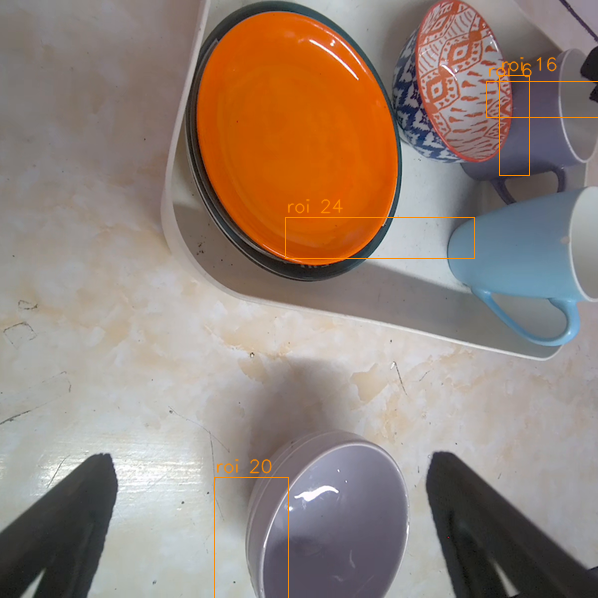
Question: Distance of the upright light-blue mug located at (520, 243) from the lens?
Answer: 27.1cm.

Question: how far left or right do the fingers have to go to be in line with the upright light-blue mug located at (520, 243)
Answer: Right: 20.9cm.

